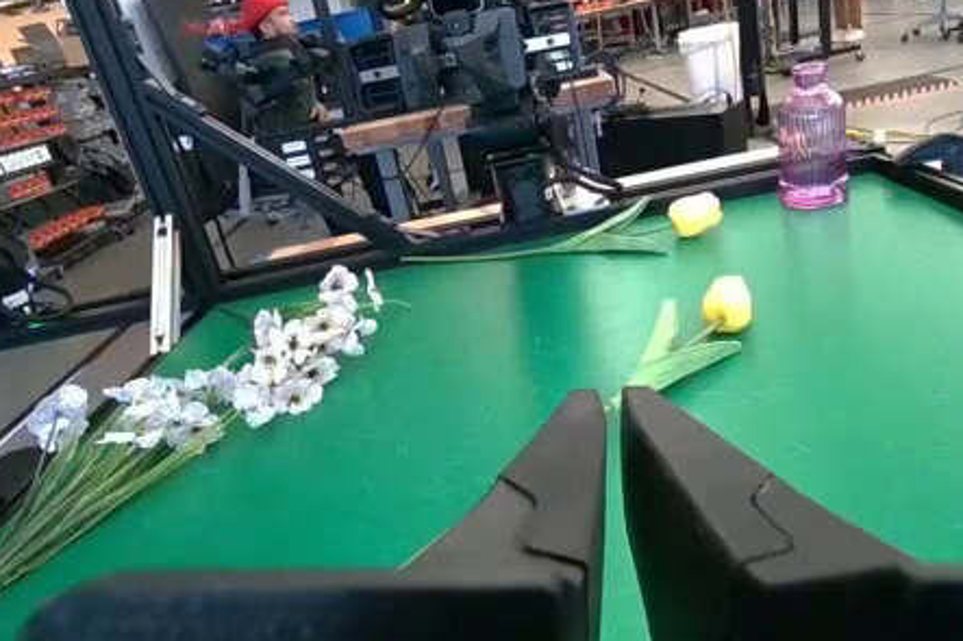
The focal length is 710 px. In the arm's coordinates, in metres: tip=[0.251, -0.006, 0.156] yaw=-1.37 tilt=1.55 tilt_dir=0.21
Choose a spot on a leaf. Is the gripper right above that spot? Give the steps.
Leaf: at (666, 329)
Spot straight below the gripper: below the image
Offset right in the image ≈ 0.058 m
Offset up in the image ≈ 0.357 m
Image right, in the arm's axes = (cos(yaw), sin(yaw)) = (cos(-1.37), sin(-1.37)) = (0.199, -0.980)
Image up, in the arm's axes = (-sin(yaw), cos(yaw)) = (0.980, 0.199)
Move = offset right · image right + offset up · image up = 0.058 · (0.199, -0.980) + 0.357 · (0.980, 0.199) = (0.361, 0.014) m
New position = tip + move = (0.251, -0.006) + (0.361, 0.014) = (0.612, 0.008) m
Distance to move = √(0.361² + 0.014²) = 0.361 m
Lined up (within 0.02 m)? 0.361 ≥ 0.02, so no
